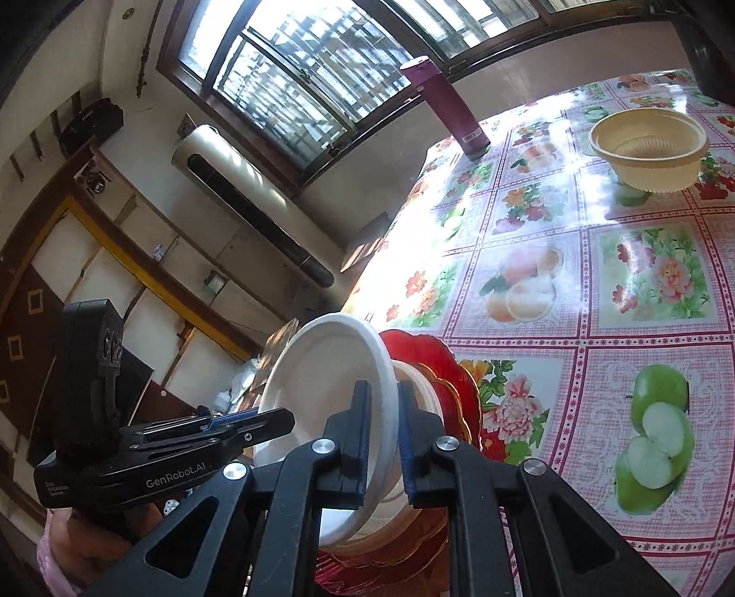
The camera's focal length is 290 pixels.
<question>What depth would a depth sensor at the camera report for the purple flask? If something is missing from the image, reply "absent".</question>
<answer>About 44.3 cm.</answer>
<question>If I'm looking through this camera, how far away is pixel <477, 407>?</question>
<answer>About 14.2 cm.</answer>
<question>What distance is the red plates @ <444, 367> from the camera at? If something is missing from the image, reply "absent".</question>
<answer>About 17.6 cm.</answer>
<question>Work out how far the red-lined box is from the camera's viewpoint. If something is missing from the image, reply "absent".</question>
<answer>absent</answer>
